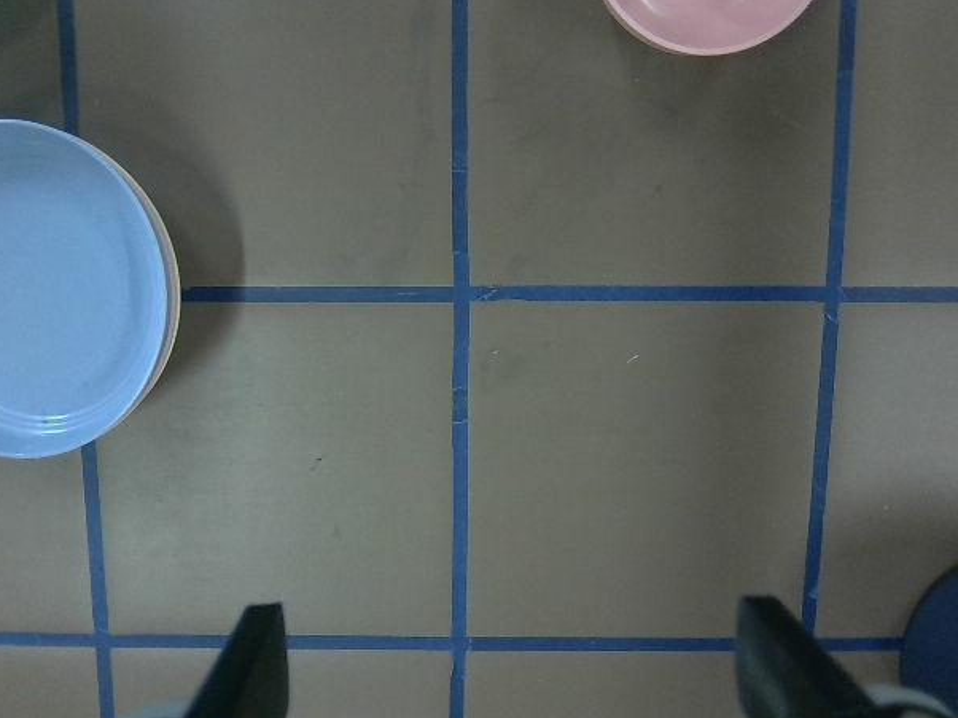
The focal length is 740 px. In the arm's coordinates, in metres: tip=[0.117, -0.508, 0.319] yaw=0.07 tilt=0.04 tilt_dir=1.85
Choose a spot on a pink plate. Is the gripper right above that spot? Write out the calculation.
Pink plate: pixel (700, 11)
Spot straight below the gripper: (476, 405)
Gap right in the image ≈ 0.138 m
Gap up in the image ≈ 0.237 m
Image right, in the arm's axes = (cos(yaw), sin(yaw)) = (cos(0.07), sin(0.07)) = (0.998, 0.070)
Image up, in the arm's axes = (-sin(yaw), cos(yaw)) = (-0.070, 0.998)
Move = gap right × image right + gap up × image up = 0.138 × (0.998, 0.070) + 0.237 × (-0.070, 0.998) = (0.121, 0.246) m
Target = tip + move = (0.117, -0.508) + (0.121, 0.246) = (0.238, -0.262) m
Distance to move = √(0.121² + 0.246²) = 0.274 m
Lined up (within 0.02 m)? 0.274 ≥ 0.02, so no
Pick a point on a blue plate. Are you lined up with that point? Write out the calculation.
Blue plate: pixel (54, 279)
Spot straight below the gripper: (476, 405)
Gap right in the image ≈ -0.266 m
Gap up in the image ≈ 0.088 m
Image right, in the arm's axes = (cos(yaw), sin(yaw)) = (cos(0.07), sin(0.07)) = (0.998, 0.070)
Image up, in the arm's axes = (-sin(yaw), cos(yaw)) = (-0.070, 0.998)
Move = gap right × image right + gap up × image up = -0.266 × (0.998, 0.070) + 0.088 × (-0.070, 0.998) = (-0.272, 0.069) m
Target = tip + move = (0.117, -0.508) + (-0.272, 0.069) = (-0.155, -0.439) m
Distance to move = √((-0.272)² + 0.069²) = 0.281 m
Lined up (within 0.02 m)? 0.281 ≥ 0.02, so no
